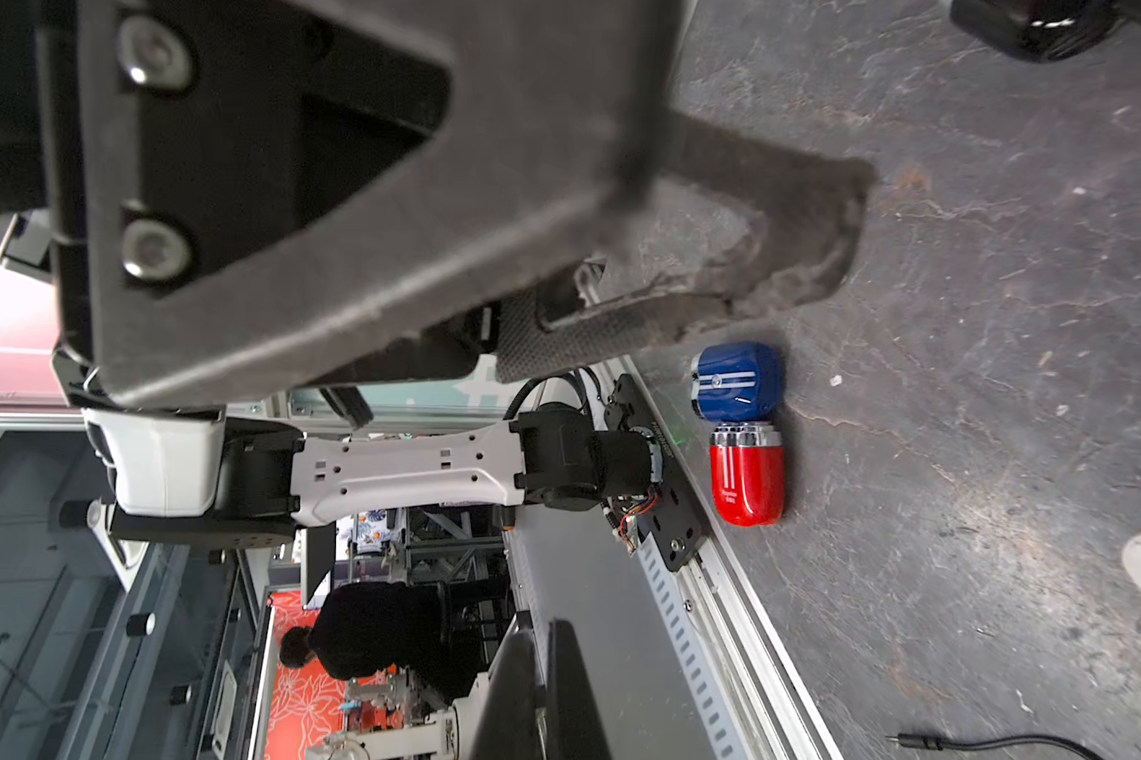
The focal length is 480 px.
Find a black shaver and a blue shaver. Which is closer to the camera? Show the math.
Black shaver: pixel (1033, 11), depth ~ 19.8 cm
Blue shaver: pixel (738, 379), depth ~ 35.2 cm
Compare the depths: 19.8 < 35.2
Answer: black shaver
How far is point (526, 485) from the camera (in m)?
0.41
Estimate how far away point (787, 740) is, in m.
0.34
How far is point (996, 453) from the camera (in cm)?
22.9
